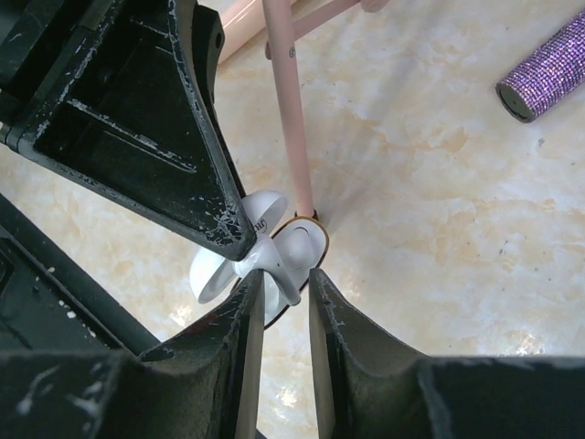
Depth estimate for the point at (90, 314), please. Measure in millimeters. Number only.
397
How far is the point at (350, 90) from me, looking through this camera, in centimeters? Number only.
33.5
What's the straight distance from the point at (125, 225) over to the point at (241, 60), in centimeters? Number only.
19.7
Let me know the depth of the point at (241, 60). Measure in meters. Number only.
0.375
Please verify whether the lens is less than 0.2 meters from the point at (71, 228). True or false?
false
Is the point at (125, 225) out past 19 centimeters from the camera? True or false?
true
